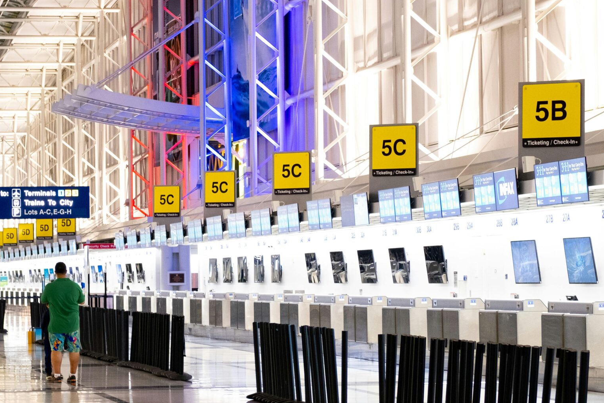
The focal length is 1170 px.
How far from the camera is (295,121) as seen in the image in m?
29.8

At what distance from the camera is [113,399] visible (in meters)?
14.3

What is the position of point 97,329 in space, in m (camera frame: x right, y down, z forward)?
(-3.95, 2.47, 22.39)

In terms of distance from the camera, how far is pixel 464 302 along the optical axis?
1909cm

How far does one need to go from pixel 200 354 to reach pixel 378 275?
13.4ft

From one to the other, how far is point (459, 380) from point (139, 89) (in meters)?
37.1

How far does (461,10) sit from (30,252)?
46.3 metres

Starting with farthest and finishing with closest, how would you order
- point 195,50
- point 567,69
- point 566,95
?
point 195,50, point 567,69, point 566,95

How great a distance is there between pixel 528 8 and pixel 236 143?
56.9ft

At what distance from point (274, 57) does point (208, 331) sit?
25.6 ft

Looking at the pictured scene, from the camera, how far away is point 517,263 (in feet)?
59.4

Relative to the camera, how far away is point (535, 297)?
17793 mm

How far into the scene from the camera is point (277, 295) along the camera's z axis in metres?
27.3

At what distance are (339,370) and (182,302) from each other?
12813mm

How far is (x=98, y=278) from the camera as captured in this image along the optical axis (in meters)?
48.1

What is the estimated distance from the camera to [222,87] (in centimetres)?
3474

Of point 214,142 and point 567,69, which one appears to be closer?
point 567,69

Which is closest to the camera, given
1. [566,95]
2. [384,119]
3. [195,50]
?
[566,95]

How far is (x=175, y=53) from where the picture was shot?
40.6 meters

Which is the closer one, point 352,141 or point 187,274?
point 352,141

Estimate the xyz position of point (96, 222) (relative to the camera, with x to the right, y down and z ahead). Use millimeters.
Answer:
(-9502, 951, 53642)

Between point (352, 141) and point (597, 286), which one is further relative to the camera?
point (352, 141)

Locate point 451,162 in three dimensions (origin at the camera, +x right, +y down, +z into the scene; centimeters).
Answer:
(245, -64, 1944)
